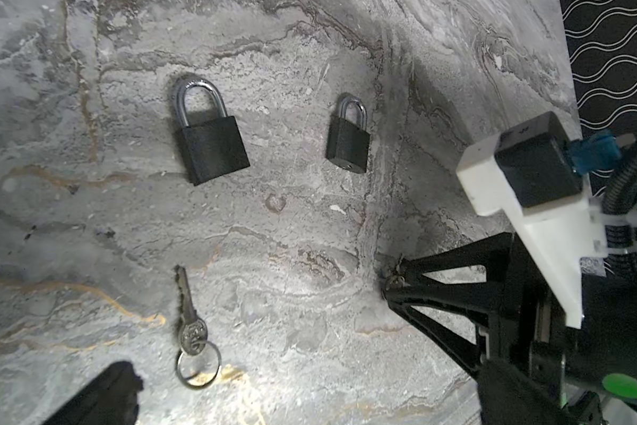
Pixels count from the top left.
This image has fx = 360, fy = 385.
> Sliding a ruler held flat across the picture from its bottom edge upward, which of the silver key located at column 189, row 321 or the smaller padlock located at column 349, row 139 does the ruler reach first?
The silver key.
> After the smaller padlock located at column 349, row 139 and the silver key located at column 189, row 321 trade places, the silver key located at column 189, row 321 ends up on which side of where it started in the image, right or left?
Right.
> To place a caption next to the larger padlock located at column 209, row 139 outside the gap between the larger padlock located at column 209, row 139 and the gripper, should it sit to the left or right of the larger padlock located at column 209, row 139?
Left.
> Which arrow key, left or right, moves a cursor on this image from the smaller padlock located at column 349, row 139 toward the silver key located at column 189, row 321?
Left.
